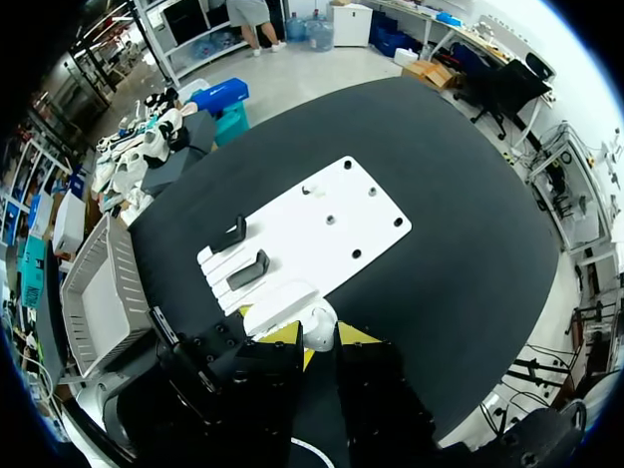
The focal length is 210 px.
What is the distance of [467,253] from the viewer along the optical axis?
28.1cm

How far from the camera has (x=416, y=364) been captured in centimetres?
23.7

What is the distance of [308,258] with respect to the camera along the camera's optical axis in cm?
28.5

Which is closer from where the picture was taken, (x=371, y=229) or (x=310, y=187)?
(x=371, y=229)

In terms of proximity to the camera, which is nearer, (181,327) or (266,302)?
(266,302)

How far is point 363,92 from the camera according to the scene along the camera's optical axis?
15.95 inches

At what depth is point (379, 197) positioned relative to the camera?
309 mm

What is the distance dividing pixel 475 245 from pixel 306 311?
0.337 metres

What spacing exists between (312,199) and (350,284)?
13.7cm

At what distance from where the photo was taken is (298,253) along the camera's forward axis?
0.946 ft

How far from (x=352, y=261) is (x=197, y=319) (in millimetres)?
252

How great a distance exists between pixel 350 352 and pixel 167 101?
1.312 m

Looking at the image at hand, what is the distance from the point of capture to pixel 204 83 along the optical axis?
1.089m

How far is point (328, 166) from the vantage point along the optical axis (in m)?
0.330

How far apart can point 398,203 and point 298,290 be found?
0.268m

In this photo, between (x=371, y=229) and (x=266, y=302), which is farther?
(x=371, y=229)

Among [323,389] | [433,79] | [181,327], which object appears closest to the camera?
[323,389]

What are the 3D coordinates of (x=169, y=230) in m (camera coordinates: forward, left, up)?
(0.325, 0.262, 0.010)

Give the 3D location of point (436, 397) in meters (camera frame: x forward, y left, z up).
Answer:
(0.213, -0.196, -0.258)

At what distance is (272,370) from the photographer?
2.66 inches

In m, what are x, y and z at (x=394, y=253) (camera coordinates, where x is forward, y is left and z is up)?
(0.288, -0.119, -0.028)

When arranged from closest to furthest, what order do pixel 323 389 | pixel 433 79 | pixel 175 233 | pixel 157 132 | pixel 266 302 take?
pixel 266 302
pixel 323 389
pixel 175 233
pixel 157 132
pixel 433 79

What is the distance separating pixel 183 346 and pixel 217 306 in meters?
0.182
